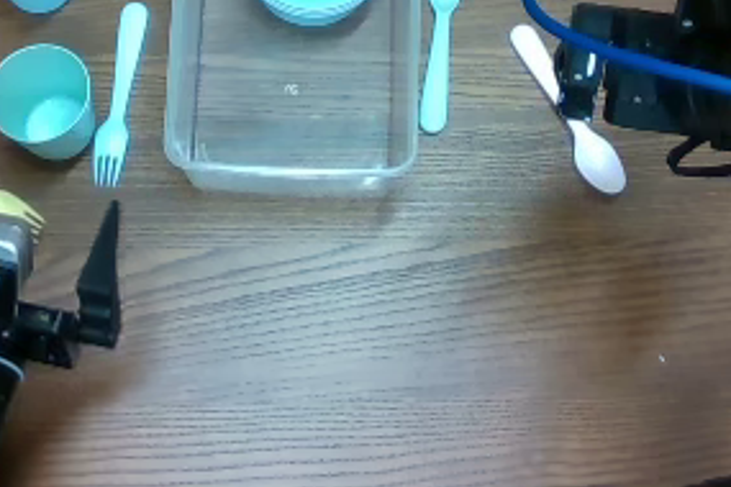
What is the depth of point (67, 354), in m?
0.699
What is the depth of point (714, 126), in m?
0.606
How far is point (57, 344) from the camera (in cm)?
68.7
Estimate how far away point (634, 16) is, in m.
0.646
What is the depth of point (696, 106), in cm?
61.0
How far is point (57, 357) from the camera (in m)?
0.708
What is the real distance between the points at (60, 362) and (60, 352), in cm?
2.1
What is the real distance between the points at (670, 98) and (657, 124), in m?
0.021
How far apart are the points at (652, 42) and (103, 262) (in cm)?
34.0
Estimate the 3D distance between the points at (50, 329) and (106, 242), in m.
0.066
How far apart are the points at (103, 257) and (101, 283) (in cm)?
2.1
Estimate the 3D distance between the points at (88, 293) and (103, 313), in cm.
2.0
